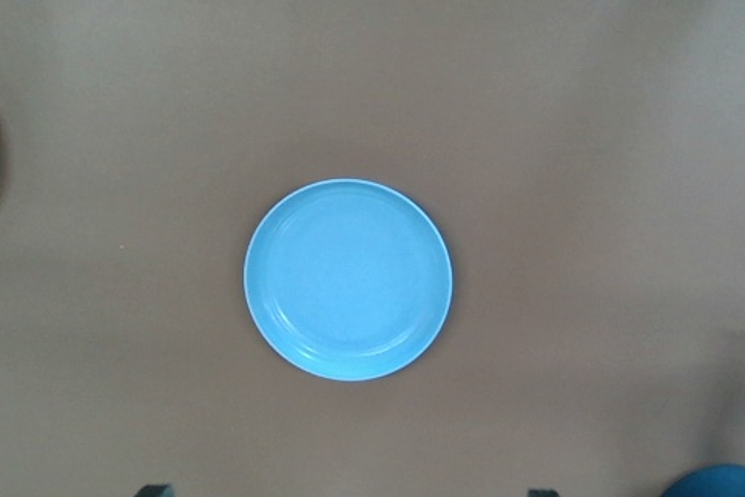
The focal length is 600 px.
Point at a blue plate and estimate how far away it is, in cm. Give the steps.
Pixel: (349, 280)
Opposite edges: (244, 280), (451, 280)
Span in pixels = 451 - 244 = 207 px
Physical span ≈ 20.1 cm
Distance from the camera = focal length × physical span / span in pixels = 600 × 20.1 / 207 = 58.3 cm
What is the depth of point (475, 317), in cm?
59.8
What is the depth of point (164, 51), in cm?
54.7
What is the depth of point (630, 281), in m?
0.584
